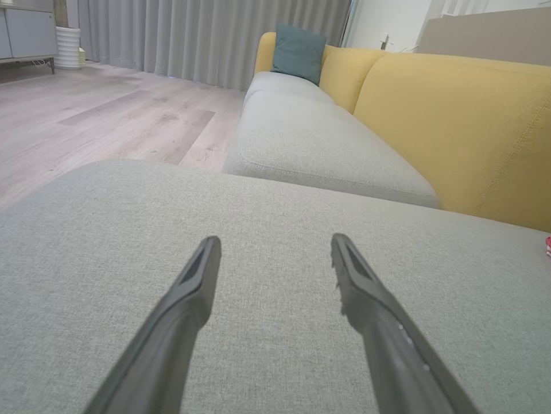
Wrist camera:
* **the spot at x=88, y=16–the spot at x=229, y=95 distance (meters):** 1.9
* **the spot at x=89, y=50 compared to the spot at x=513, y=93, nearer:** spot at x=513, y=93
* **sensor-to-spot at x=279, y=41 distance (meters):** 2.5
